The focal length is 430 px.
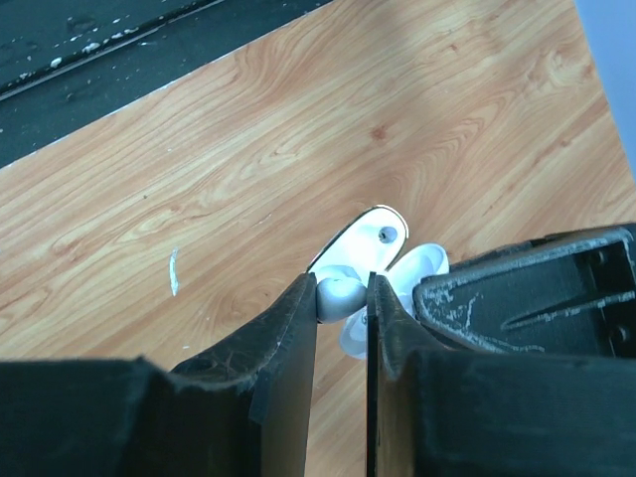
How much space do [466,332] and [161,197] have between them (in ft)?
0.781

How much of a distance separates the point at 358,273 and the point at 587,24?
24.90 inches

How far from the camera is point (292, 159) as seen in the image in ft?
1.145

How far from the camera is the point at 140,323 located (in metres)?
0.306

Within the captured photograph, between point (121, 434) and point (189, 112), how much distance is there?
311 millimetres

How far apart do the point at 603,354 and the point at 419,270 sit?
0.254 feet

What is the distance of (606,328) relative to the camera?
153 millimetres

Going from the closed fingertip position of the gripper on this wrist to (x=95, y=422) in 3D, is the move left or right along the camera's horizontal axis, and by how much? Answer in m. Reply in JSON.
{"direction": "left", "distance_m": 0.023}

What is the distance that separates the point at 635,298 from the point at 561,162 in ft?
1.372

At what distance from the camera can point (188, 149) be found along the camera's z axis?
315mm

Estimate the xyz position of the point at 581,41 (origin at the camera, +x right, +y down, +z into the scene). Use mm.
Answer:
(334, -250, 508)

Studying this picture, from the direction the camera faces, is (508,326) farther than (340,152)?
No

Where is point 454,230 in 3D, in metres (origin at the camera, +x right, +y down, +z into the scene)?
(0.140, -0.009, 0.426)

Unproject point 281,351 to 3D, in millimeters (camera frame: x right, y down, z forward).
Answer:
(-7, 22, 83)

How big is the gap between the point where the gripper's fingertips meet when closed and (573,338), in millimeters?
90

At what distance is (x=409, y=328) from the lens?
0.094 metres

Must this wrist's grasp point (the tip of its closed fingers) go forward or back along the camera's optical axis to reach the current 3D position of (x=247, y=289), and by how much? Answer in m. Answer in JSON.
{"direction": "forward", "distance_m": 0.187}

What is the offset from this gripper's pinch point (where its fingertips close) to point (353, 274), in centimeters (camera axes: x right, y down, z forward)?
(0.7, -0.4, 0.4)

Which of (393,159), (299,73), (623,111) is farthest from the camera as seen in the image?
(623,111)

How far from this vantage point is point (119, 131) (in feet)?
0.971

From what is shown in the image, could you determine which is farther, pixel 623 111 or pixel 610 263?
pixel 623 111

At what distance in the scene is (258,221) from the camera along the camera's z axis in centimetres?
33.9

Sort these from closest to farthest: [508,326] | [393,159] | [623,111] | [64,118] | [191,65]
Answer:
[508,326]
[64,118]
[191,65]
[393,159]
[623,111]

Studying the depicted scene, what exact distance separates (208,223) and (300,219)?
74mm

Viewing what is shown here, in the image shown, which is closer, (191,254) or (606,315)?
(606,315)

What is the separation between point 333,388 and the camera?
14.65 inches

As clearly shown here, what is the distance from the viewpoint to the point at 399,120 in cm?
39.3
